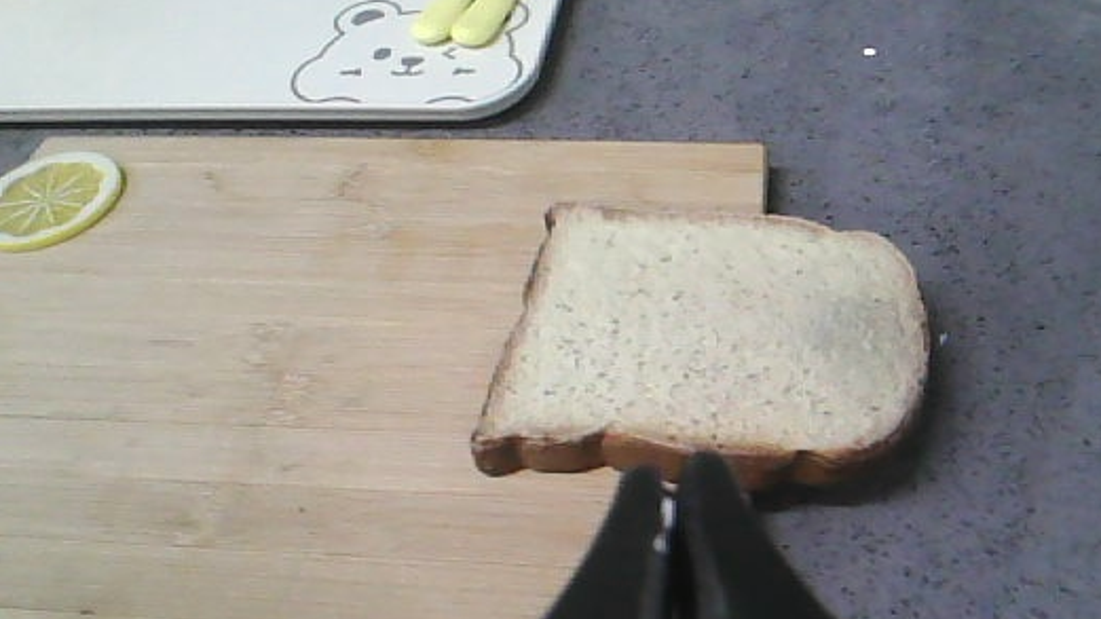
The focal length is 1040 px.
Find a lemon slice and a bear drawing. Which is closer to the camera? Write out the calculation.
Lemon slice: at (49, 197), depth ≈ 43.7 cm
Bear drawing: at (372, 64), depth ≈ 52.2 cm
Depths: 43.7 < 52.2
Closer: lemon slice
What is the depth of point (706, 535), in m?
0.095
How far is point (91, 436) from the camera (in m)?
0.352
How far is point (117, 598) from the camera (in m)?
0.309
